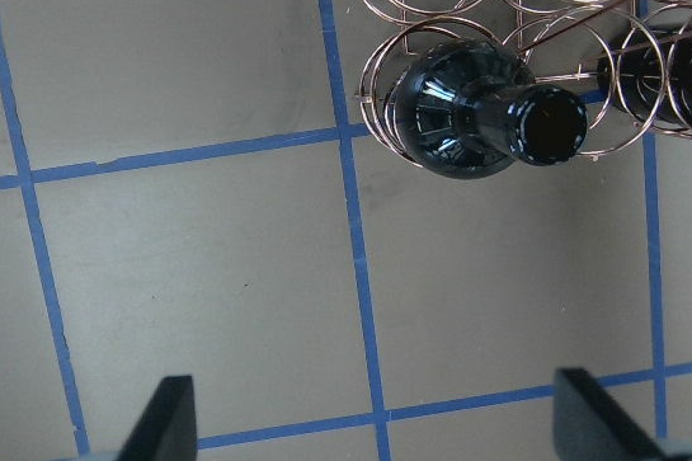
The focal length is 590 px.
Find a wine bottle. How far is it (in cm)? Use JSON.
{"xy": [471, 111], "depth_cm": 25.7}
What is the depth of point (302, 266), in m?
0.46
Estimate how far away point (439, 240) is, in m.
0.47
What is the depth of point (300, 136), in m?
0.45
